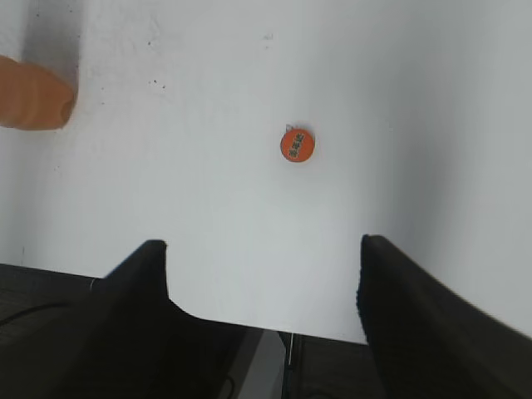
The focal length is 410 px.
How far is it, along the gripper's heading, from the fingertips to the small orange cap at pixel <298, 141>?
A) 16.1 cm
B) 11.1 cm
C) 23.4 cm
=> C
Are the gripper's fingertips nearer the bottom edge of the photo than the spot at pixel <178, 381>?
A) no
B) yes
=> A
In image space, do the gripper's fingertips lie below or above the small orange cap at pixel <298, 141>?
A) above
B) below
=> B
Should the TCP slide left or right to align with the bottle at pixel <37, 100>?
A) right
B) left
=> B
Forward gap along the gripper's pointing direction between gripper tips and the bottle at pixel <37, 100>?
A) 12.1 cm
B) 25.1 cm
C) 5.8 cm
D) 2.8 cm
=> B
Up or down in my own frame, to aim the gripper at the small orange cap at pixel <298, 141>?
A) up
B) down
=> B
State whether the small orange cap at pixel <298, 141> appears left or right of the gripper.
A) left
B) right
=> B
